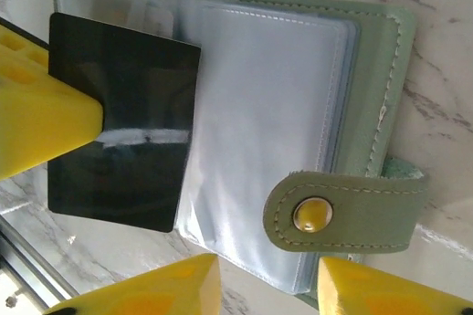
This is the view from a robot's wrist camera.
For a student exercise: find the displacement, in the gripper frame, from the fingertips to the dark card near 144,132. Answer in millimetres. Reply in plain English.
The arm brings its fingertips to the dark card near 144,132 by translating the gripper 48mm to the left, 15mm up and 55mm forward.
How big a vertical shift, in the tool frame, aims the gripper at the strap near 350,212? Answer in millimetres. Reply in plain English.
Measured in the wrist cam image, the strap near 350,212's vertical distance from the end effector's aim line is 16mm up.
For the strap near 350,212, what's the left/right correction for the gripper? Answer in millimetres. Reply in plain English.
The lateral offset of the strap near 350,212 from the gripper fingertips is 20mm to the right.
Along the viewing direction, how far away is the strap near 350,212? Answer in millimetres. Reply in plain English.
Seen from the camera, the strap near 350,212 lies at a depth of 91mm.
